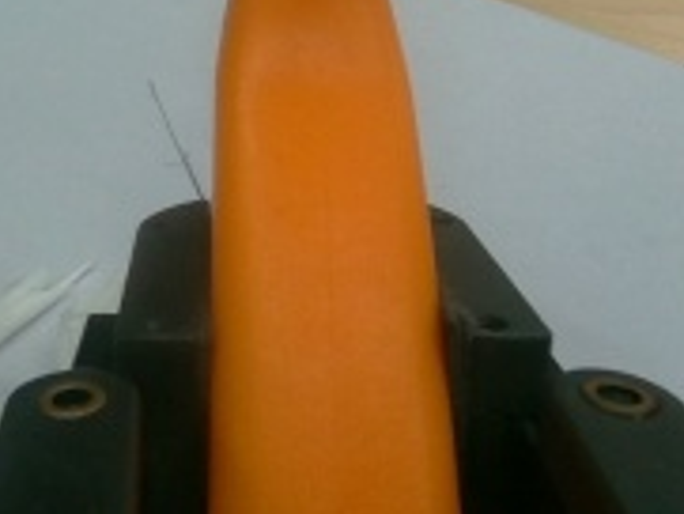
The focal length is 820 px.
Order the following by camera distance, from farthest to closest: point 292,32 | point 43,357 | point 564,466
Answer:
point 43,357
point 292,32
point 564,466

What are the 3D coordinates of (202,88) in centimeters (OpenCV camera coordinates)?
(-4.9, -5.9, 28.0)

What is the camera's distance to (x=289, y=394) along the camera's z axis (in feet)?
0.25

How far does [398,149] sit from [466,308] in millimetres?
20

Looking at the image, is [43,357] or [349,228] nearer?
[349,228]

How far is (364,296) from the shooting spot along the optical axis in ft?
0.27

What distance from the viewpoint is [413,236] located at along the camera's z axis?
87mm

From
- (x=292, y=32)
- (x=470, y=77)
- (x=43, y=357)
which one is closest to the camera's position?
(x=292, y=32)

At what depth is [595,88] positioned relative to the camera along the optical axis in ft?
0.95

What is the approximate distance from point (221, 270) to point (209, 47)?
22.6 centimetres

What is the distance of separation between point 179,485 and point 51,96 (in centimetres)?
22.6

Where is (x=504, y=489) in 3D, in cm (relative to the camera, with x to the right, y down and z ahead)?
(1.5, 2.2, 8.2)

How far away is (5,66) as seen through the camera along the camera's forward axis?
11.08 inches

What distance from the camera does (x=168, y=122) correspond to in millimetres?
268

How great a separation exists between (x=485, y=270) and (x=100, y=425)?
0.04m

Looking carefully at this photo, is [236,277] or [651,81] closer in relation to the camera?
[236,277]

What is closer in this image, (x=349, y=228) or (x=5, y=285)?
(x=349, y=228)

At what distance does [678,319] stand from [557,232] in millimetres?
39

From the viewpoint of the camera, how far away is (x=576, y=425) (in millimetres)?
72

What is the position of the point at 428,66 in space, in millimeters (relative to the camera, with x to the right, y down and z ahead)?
(29, -67, 292)

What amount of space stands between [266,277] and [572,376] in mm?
30

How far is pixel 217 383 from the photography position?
0.258 ft

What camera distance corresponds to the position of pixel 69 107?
270 millimetres
